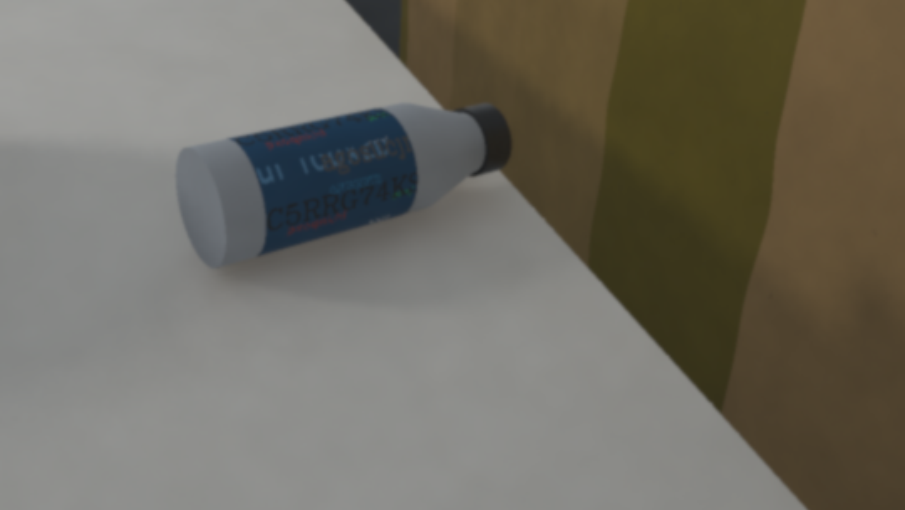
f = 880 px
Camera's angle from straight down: 60 degrees
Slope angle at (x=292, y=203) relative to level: 78 degrees
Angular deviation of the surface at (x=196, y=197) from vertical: 0 degrees
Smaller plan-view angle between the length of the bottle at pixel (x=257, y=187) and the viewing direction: 50 degrees
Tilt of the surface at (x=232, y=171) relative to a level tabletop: 36 degrees
